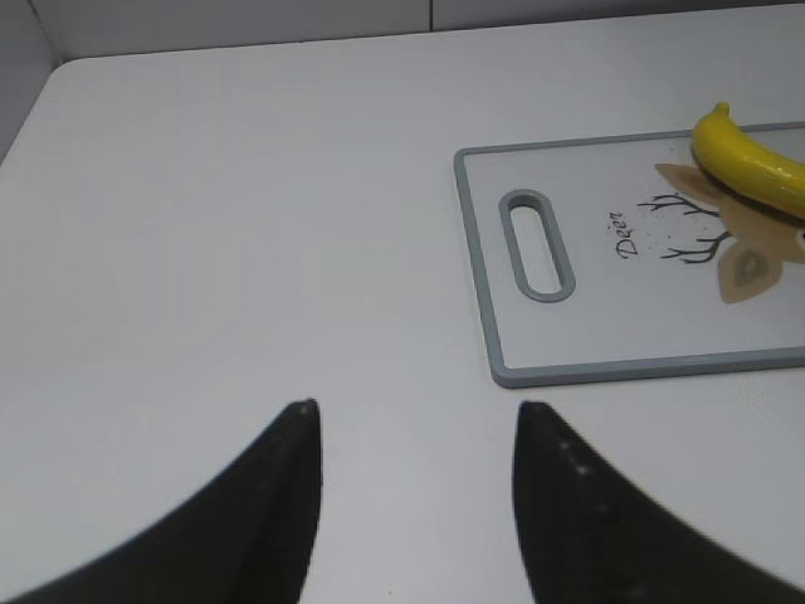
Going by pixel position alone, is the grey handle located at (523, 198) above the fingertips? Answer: Yes.
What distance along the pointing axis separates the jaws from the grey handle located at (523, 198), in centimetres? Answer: 37.3 cm.
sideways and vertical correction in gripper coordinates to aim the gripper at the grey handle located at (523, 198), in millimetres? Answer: 88 mm to the right and 34 mm down.
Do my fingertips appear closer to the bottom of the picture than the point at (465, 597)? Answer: No.
